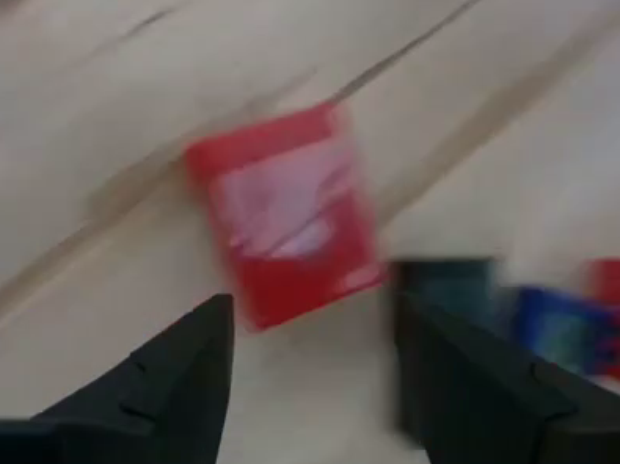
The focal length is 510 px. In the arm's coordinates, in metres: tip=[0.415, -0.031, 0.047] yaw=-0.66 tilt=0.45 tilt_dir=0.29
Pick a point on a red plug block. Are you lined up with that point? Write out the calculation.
Red plug block: pixel (273, 170)
Spot straight below the gripper: (273, 291)
Error right in the image ≈ -0.001 m
Error up in the image ≈ 0.035 m
Image right, in the arm's axes = (cos(yaw), sin(yaw)) = (cos(-0.66), sin(-0.66)) = (0.790, -0.613)
Image up, in the arm's axes = (-sin(yaw), cos(yaw)) = (0.613, 0.790)
Move = error right · image right + error up · image up = -0.001 · (0.790, -0.613) + 0.035 · (0.613, 0.790) = (0.021, 0.028) m
New position = tip + move = (0.415, -0.031) + (0.021, 0.028) = (0.436, -0.003) m
Length of the move = √(0.021² + 0.028²) = 0.035 m
Lined up (within 0.02 m)? 0.035 ≥ 0.02, so no
